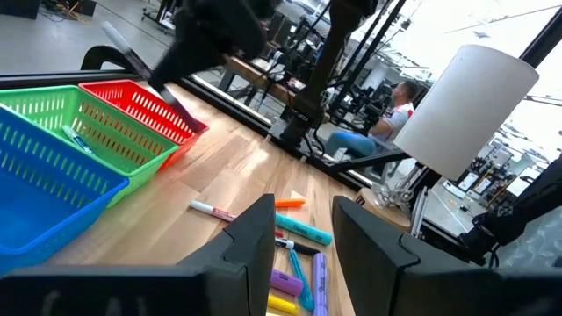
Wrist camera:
> How should I move — left/right, up/down — so the gripper aims at the teal marker at 287,223? In centimetres, please. Just the number. Count right and down as positive.
-0.4, 18.7
> What left-right shift would put the TCP in line with the blue basket at 59,187? In centimetres, please. Just the number. Use signs: + is right.
-22.4
> How far apart sideways are the gripper tips and the green basket at 129,147, and in what direction? In centimetres, please. Just the number. Use signs: + is right.
-21.1
> How much more must the gripper move forward for its fingers to be level with the blue marker at 305,298? In centimetres, please. Just the number.
15.7
> How much more must the gripper move forward for its fingers to be level with the green basket at 129,147? In centimetres, please. Just the number.
25.5
